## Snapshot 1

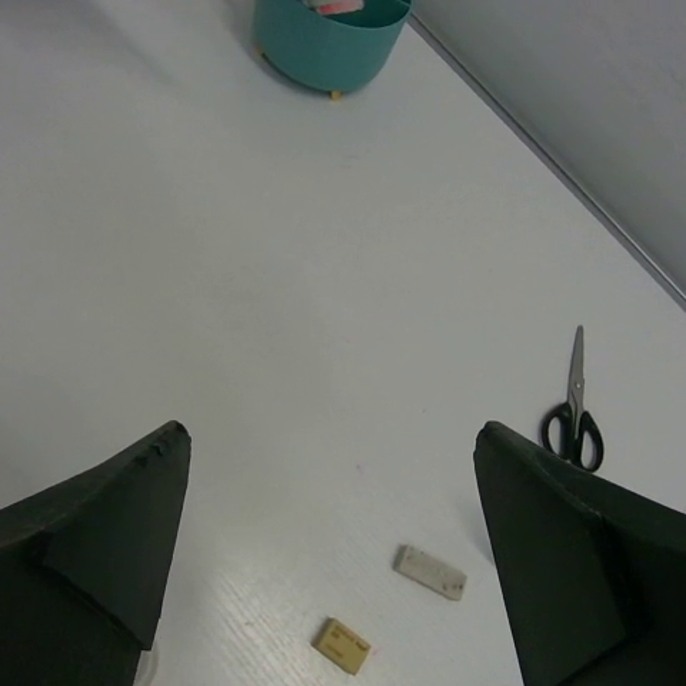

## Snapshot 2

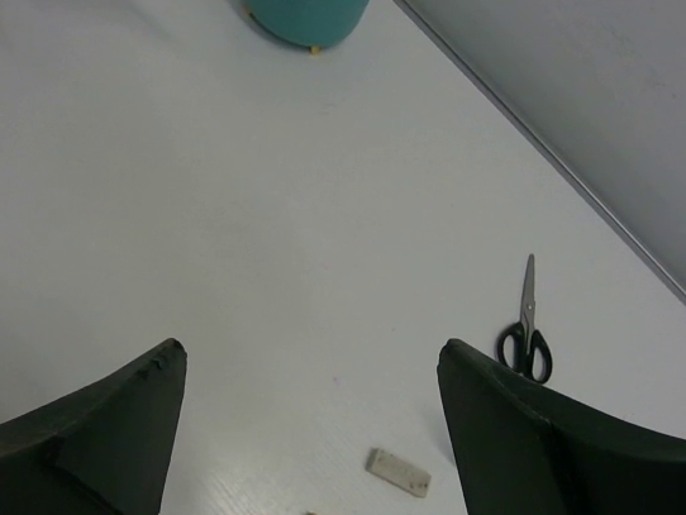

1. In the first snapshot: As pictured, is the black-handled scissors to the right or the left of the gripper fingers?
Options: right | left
right
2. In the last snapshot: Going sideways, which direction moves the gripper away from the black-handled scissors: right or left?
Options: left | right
left
